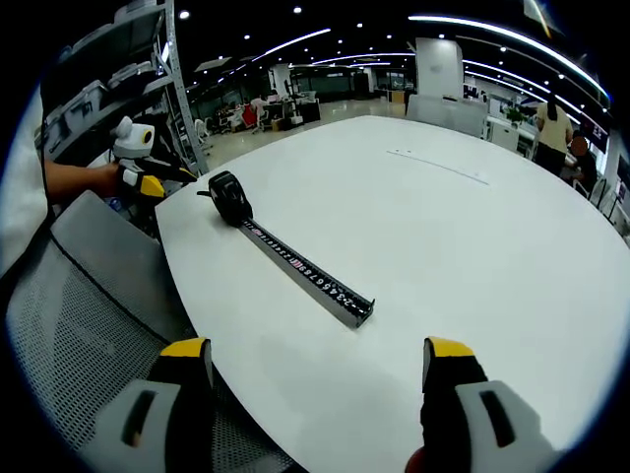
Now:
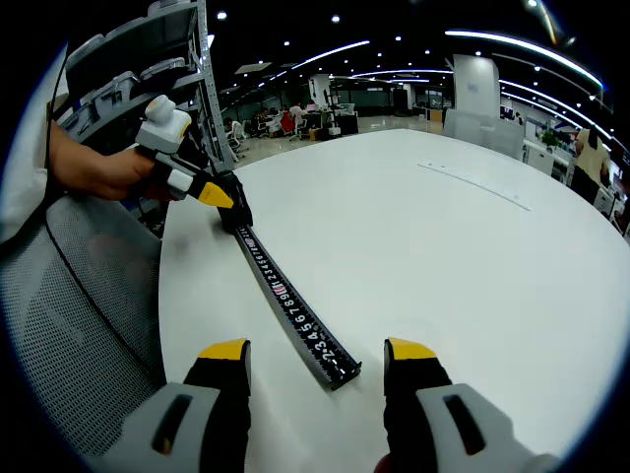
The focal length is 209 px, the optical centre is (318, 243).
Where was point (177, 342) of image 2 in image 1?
[213, 326]
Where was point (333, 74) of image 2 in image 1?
[292, 63]
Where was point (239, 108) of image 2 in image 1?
[200, 106]
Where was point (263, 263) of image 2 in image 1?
[276, 246]
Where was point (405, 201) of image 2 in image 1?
[379, 185]
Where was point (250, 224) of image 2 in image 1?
[251, 216]
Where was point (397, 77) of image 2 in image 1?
[357, 62]
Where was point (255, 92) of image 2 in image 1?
[215, 87]
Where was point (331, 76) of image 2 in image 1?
[290, 65]
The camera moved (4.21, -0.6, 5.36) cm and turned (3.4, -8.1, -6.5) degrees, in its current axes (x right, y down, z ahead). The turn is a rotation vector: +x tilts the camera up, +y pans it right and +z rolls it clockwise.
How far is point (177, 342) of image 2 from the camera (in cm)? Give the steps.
Same point in image 1: (213, 326)
Lens distortion: too large to triangulate
Depth ≈ 15.6 cm
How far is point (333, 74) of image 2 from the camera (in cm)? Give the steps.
Same point in image 1: (292, 63)
Lens distortion: too large to triangulate
Depth ≈ 469.1 cm
